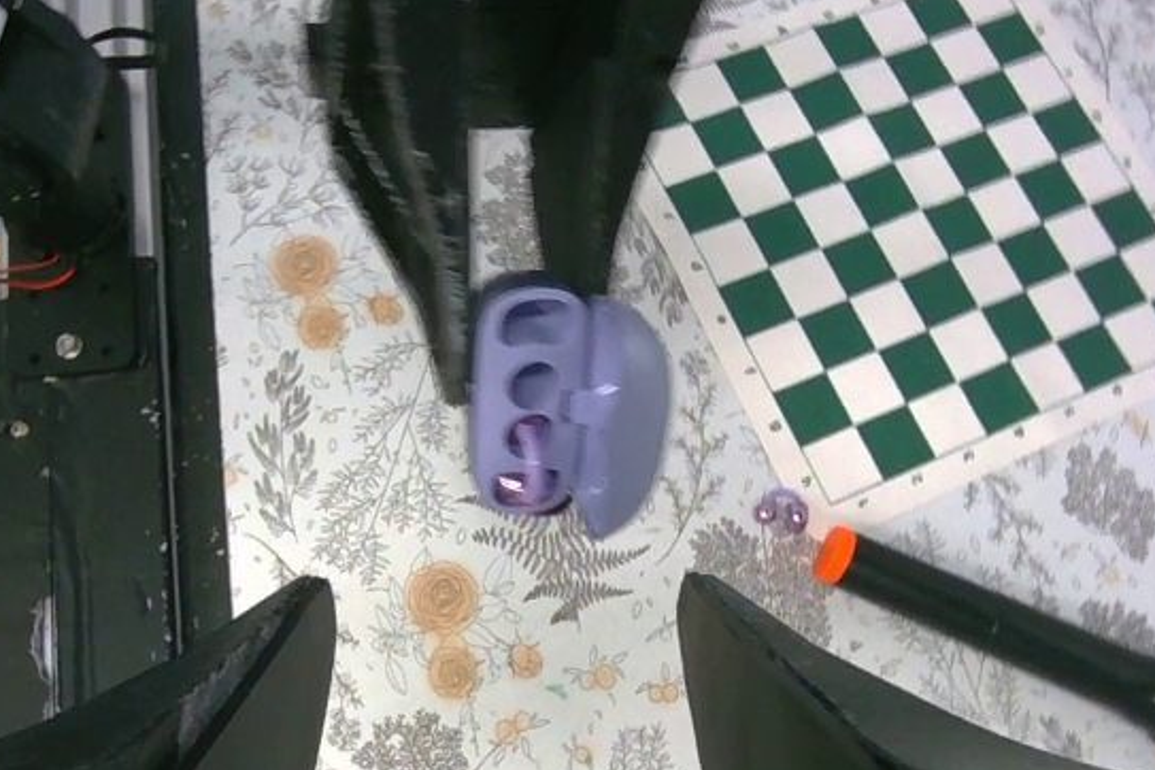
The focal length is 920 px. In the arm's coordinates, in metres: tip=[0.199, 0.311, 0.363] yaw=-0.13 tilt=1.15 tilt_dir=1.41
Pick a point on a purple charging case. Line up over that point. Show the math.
Purple charging case: pixel (566, 352)
Spot straight below the gripper: (465, 697)
Error right in the image ≈ 0.018 m
Error up in the image ≈ 0.067 m
Image right, in the arm's axes = (cos(yaw), sin(yaw)) = (cos(-0.13), sin(-0.13)) = (0.992, -0.130)
Image up, in the arm's axes = (-sin(yaw), cos(yaw)) = (0.130, 0.992)
Move = error right * image right + error up * image up = 0.018 * (0.992, -0.130) + 0.067 * (0.130, 0.992) = (0.027, 0.064) m
New position = tip + move = (0.199, 0.311) + (0.027, 0.064) = (0.226, 0.375) m
Distance to move = sqrt(0.027^2 + 0.064^2) = 0.069 m
Lined up already (within 0.02 m)? 0.069 >= 0.02, so no
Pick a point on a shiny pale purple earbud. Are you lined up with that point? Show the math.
Shiny pale purple earbud: pixel (781, 507)
Spot straight below the gripper: (465, 697)
Error right in the image ≈ 0.182 m
Error up in the image ≈ 0.106 m
Image right, in the arm's axes = (cos(yaw), sin(yaw)) = (cos(-0.13), sin(-0.13)) = (0.992, -0.130)
Image up, in the arm's axes = (-sin(yaw), cos(yaw)) = (0.130, 0.992)
Move = error right * image right + error up * image up = 0.182 * (0.992, -0.130) + 0.106 * (0.130, 0.992) = (0.194, 0.081) m
New position = tip + move = (0.199, 0.311) + (0.194, 0.081) = (0.393, 0.392) m
Distance to move = sqrt(0.194^2 + 0.081^2) = 0.210 m
Lined up (within 0.02 m)? 0.210 >= 0.02, so no
